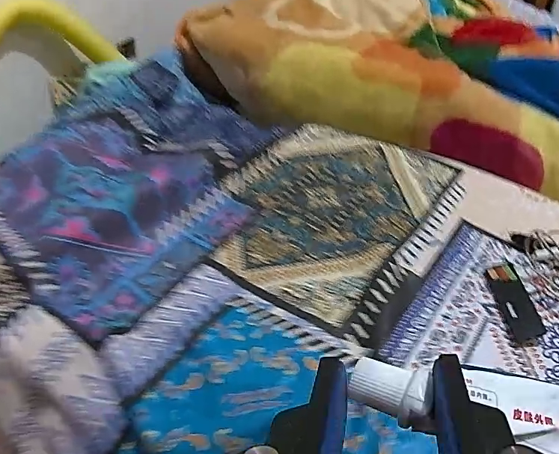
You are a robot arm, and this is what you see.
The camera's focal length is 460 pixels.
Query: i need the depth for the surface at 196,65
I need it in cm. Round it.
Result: 67 centimeters.
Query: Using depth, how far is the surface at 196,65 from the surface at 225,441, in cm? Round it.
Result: 57 centimeters.
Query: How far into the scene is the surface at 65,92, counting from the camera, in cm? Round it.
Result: 113 centimeters.
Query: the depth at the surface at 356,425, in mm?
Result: 255 millimeters.
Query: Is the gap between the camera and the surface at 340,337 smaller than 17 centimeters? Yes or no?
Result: No.
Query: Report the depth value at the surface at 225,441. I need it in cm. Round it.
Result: 26 centimeters.
